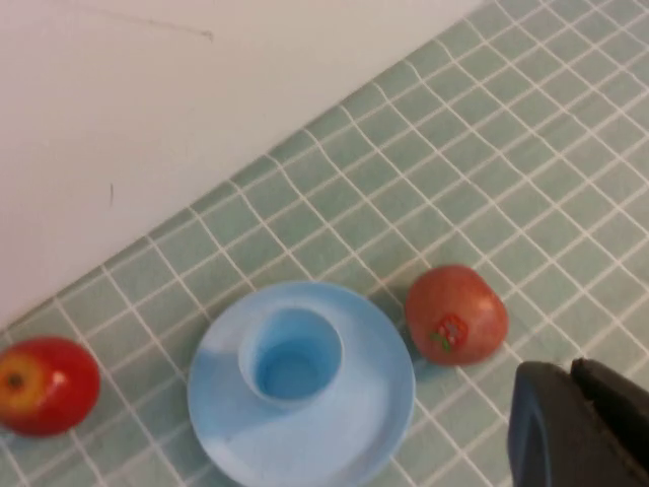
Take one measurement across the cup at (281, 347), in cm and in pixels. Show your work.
Actual size ≈ 7.8 cm
Endpoints: (258, 324), (324, 390)
Size in the image = √((324 - 258)² + (390 - 324)²) = 93 px
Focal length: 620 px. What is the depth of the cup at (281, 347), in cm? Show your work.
Depth = focal length × actual size / size in the image = 620 × 7.8 / 93 = 52.0 cm
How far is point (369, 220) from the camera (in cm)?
63.1
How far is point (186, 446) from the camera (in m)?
0.53
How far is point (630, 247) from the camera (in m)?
0.62
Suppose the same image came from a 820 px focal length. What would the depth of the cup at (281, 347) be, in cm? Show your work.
Depth = focal length × actual size / size in the image = 820 × 7.8 / 93 = 68.8 cm
